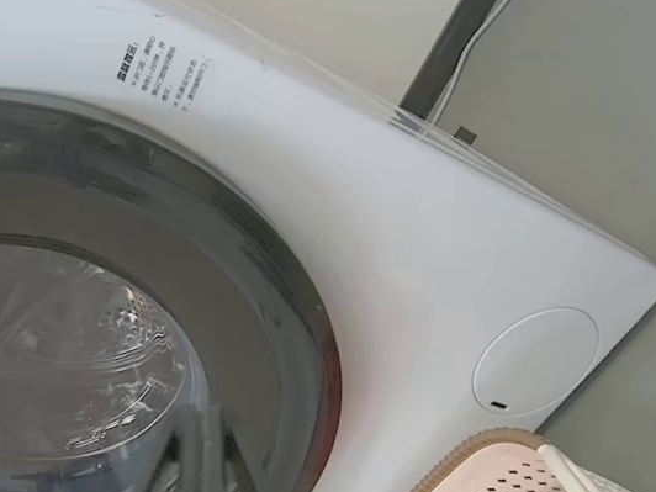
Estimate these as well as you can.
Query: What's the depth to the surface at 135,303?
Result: approximately 44.6 cm
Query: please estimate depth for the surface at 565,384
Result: approximately 57.7 cm
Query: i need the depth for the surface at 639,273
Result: approximately 54.0 cm
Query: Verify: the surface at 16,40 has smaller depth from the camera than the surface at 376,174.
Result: yes
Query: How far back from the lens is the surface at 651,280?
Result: approximately 54.9 cm
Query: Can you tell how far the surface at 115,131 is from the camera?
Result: approximately 32.4 cm
